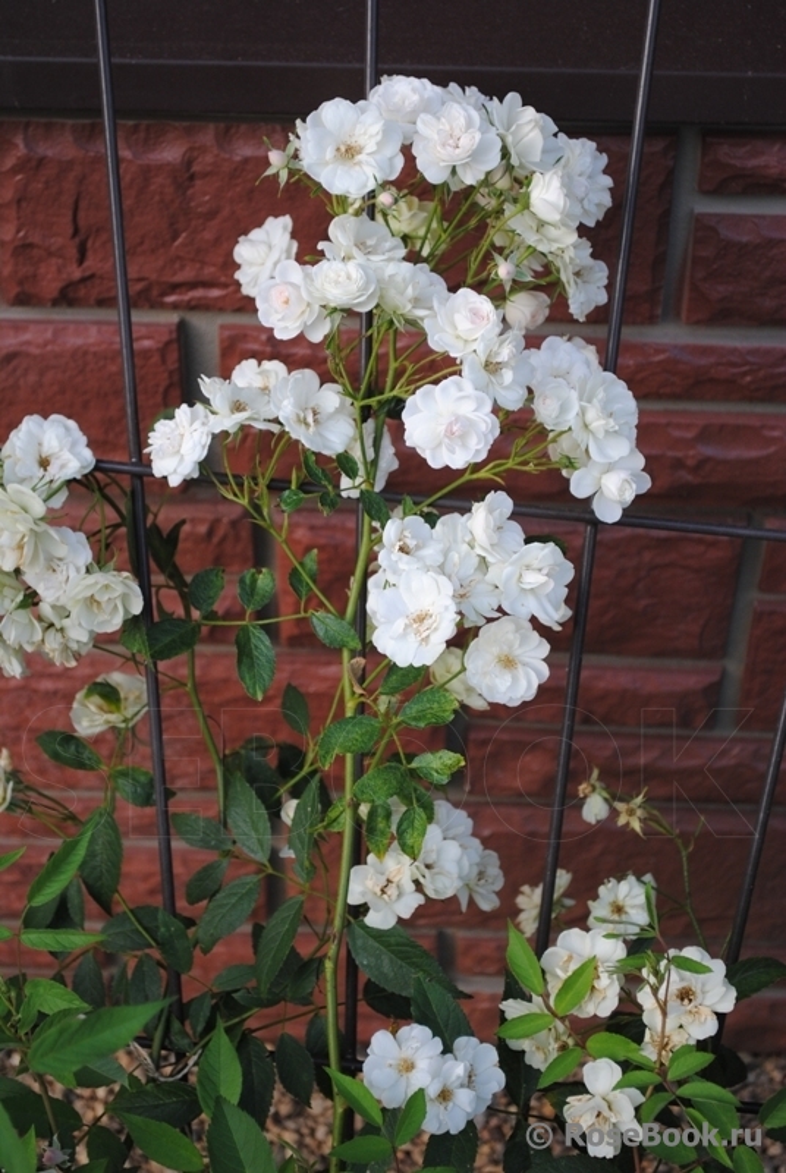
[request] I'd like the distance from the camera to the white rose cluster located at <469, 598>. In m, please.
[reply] ~0.655m
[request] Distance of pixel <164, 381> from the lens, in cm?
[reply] ~89.3cm
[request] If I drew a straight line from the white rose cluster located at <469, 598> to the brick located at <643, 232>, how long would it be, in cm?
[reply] ~28.4cm
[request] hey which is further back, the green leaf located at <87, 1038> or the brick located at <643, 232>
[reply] the brick
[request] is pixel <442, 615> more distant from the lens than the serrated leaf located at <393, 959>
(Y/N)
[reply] N
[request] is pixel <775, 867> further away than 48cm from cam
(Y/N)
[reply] Y
